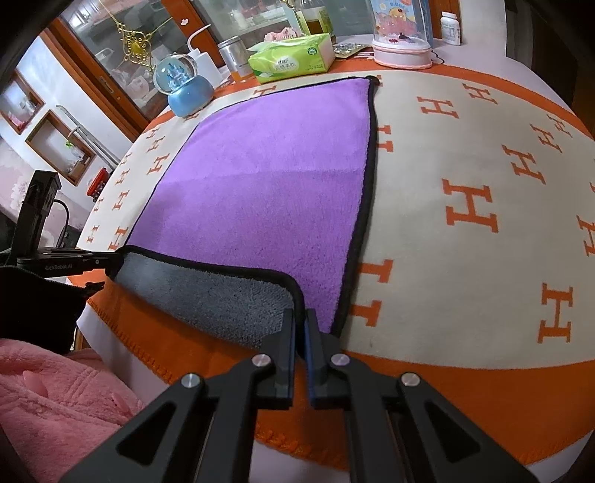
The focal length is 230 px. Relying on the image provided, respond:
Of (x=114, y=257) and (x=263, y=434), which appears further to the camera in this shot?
(x=114, y=257)

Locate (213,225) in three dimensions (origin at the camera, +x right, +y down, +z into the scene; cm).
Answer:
(-7.8, -2.7, 19.7)

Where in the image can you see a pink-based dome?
(402, 41)

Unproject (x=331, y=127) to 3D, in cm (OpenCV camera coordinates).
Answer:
(3.4, -13.1, 20.6)

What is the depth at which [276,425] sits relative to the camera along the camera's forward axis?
11.7cm

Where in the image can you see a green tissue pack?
[293, 60]

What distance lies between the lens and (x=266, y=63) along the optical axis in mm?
283

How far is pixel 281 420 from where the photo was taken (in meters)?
0.118

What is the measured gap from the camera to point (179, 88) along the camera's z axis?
12.52 inches

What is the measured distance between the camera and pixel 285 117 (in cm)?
23.9

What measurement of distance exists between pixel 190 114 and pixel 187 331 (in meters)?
0.440

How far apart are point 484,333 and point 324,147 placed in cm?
20.1

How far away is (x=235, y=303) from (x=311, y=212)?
0.284 feet

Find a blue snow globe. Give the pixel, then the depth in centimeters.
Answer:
[183, 86], 31.7 centimeters

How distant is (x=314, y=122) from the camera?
0.714ft

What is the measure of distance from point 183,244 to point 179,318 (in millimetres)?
75

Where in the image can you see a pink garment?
(48, 386)

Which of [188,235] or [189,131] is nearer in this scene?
[188,235]

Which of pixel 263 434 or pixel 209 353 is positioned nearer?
pixel 263 434

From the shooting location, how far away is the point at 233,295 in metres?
0.148

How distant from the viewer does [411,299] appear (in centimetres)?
12.7
